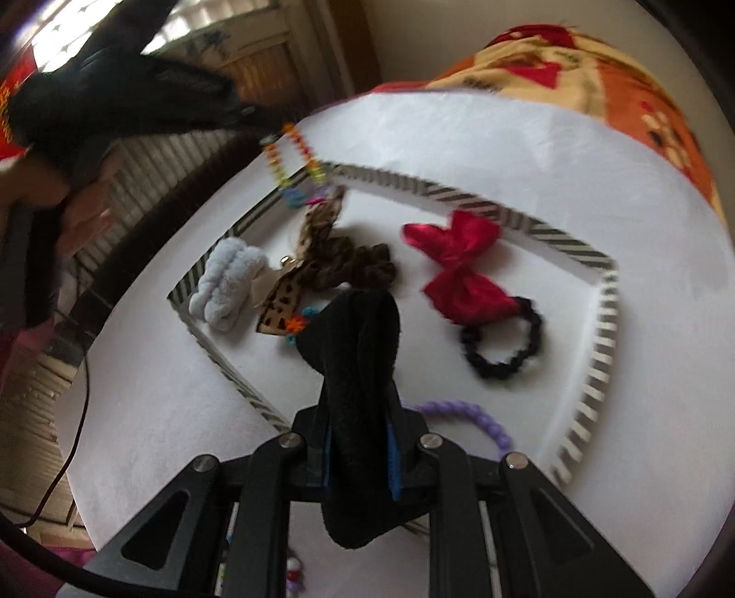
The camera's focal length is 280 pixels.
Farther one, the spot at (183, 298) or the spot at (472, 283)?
The spot at (183, 298).
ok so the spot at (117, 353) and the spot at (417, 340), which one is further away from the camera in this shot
The spot at (117, 353).
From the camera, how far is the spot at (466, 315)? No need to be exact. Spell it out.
Seventeen centimetres.
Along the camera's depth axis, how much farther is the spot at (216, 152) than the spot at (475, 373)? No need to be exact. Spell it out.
Twenty-seven centimetres.
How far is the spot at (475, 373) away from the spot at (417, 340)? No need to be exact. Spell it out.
Five centimetres.
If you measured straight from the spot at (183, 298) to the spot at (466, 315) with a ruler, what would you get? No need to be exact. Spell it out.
Twenty-five centimetres.
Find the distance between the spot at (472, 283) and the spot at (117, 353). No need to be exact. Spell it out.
Thirty-nine centimetres.
